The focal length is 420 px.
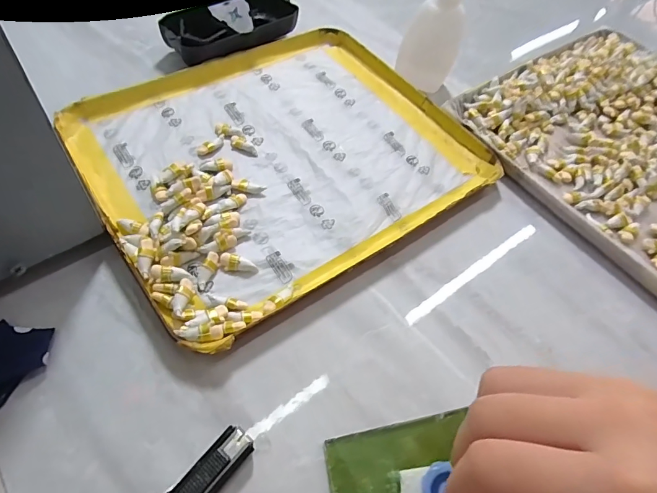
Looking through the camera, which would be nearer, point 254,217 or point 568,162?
point 254,217

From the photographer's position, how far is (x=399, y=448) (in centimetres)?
19.6

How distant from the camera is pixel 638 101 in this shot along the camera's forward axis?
0.358 meters

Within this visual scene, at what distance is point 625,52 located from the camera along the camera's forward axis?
0.394m

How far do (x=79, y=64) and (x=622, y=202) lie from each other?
0.416 m

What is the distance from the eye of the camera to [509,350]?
0.778 feet

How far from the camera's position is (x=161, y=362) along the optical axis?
0.203 metres

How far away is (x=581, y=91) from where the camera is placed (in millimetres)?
356

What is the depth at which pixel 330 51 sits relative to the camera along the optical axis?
0.359 metres

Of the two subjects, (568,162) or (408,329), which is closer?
(408,329)

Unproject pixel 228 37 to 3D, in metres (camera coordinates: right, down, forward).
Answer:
(-0.079, -0.164, 0.322)

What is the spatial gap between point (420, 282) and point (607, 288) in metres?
0.119

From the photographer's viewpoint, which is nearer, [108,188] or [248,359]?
[248,359]

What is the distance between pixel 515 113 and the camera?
0.328 meters

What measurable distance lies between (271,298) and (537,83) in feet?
0.920

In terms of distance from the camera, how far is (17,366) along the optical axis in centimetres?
18.7

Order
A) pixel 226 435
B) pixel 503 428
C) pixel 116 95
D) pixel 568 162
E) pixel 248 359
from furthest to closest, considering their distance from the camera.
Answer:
pixel 568 162, pixel 116 95, pixel 248 359, pixel 226 435, pixel 503 428

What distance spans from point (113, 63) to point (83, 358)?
0.242 meters

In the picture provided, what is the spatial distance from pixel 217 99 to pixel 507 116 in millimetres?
218

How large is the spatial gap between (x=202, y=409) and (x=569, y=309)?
219 millimetres

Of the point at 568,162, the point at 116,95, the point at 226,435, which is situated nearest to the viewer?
the point at 226,435

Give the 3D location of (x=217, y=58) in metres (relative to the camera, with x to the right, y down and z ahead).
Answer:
(-0.088, -0.147, 0.320)

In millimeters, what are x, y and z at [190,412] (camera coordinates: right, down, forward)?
(-66, 79, 194)
